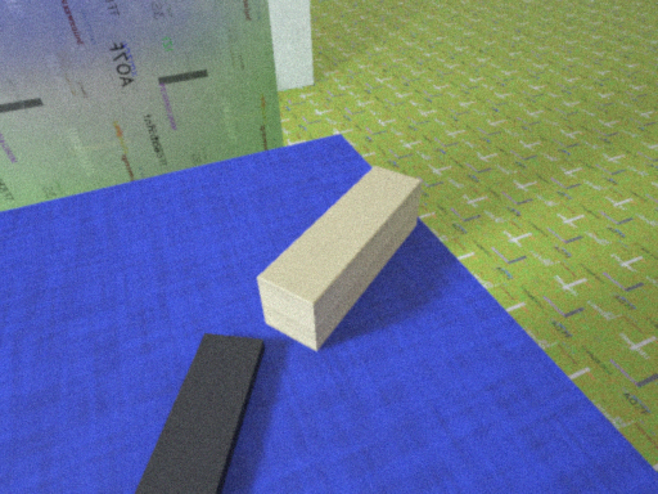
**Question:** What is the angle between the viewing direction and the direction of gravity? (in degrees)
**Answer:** 48

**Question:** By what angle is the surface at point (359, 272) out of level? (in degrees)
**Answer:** 90

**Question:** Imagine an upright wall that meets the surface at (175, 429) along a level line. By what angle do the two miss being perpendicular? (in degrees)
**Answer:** 0

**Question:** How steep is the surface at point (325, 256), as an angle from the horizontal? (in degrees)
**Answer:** 0

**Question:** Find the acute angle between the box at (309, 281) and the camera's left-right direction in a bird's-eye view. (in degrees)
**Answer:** 57

